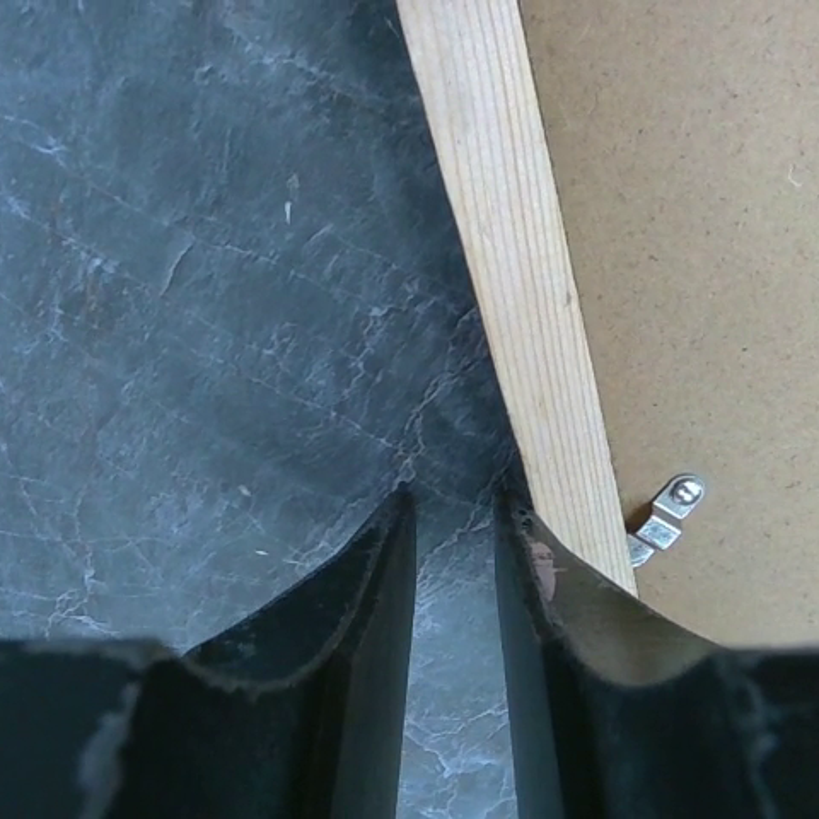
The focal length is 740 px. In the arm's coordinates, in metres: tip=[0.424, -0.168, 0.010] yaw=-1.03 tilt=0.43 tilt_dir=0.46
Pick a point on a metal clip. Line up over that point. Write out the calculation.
Metal clip: at (681, 493)
Going straight down, the gripper lands at: (455, 500)
Error right in the picture ≈ 0.046 m
Error up in the picture ≈ 0.000 m
Picture right, in the arm's axes = (cos(yaw), sin(yaw)) = (cos(-1.03), sin(-1.03)) = (0.515, -0.857)
Picture up, in the arm's axes = (-sin(yaw), cos(yaw)) = (0.857, 0.515)
Move = error right × picture right + error up × picture up = 0.046 × (0.515, -0.857) + 0.000 × (0.857, 0.515) = (0.024, -0.039) m
Goal = tip + move = (0.424, -0.168) + (0.024, -0.039) = (0.448, -0.207) m
Length of the move = √(0.024² + (-0.039)²) = 0.046 m
Lined up before the move (within 0.02 m)? 0.046 ≥ 0.02, so no
